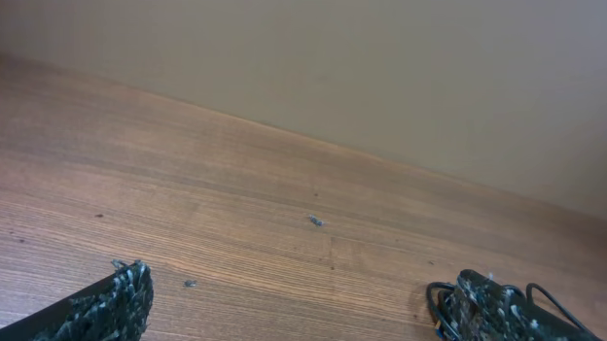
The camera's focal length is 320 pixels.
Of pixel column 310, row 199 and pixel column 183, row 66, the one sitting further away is pixel column 183, row 66.
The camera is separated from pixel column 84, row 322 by 7 cm.
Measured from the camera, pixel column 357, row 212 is 45 cm away.
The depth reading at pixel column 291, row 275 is 32 cm.
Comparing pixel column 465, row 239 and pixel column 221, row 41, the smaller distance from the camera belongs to pixel column 465, row 239.
